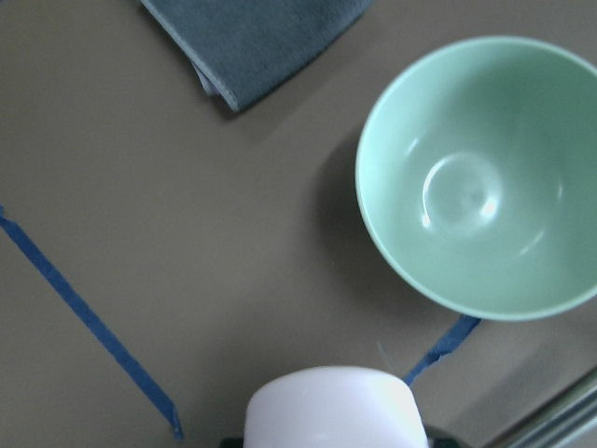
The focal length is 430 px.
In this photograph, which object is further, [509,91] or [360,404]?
[509,91]

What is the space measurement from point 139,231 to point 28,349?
4.15 inches

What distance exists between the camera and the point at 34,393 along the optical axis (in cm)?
27.6

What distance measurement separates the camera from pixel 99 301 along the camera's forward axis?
28.0 cm

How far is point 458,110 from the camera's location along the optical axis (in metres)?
0.240

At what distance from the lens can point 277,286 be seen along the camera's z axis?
26.7 centimetres

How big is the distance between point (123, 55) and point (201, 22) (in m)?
0.064

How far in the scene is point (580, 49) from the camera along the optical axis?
0.263m

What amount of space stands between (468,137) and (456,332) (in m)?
0.112

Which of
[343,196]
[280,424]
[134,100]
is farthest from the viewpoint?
[134,100]

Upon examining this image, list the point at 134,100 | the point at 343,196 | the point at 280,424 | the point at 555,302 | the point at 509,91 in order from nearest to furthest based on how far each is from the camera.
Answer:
the point at 280,424 → the point at 555,302 → the point at 509,91 → the point at 343,196 → the point at 134,100

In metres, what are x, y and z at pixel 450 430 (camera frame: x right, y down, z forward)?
(0.085, 0.117, 0.242)

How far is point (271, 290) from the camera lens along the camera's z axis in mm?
267

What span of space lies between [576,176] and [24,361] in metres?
0.348

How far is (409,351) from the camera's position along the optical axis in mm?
251

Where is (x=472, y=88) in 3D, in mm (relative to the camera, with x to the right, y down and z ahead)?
(92, -72, 231)

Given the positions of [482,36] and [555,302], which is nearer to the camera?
[555,302]

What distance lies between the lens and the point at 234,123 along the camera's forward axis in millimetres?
286

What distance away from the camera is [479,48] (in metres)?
0.214

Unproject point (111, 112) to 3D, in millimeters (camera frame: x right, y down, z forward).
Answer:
(-130, -76, 299)

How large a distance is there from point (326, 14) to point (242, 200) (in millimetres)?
128

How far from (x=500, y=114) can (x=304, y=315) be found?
6.34 inches
